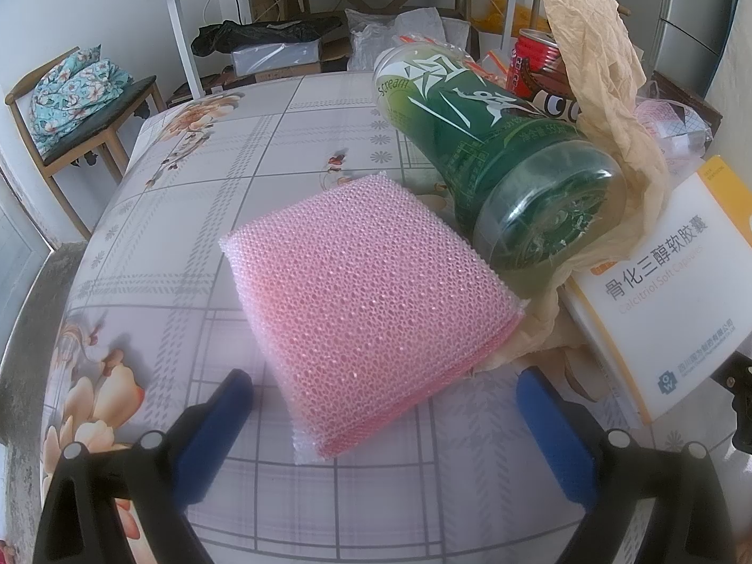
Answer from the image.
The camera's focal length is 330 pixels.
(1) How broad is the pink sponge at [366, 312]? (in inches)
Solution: 3.4
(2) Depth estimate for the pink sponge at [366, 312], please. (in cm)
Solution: 11.1
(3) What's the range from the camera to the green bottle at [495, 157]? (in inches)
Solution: 4.4
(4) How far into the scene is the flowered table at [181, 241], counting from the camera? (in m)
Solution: 0.176
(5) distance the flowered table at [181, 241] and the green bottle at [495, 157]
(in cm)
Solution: 18.3
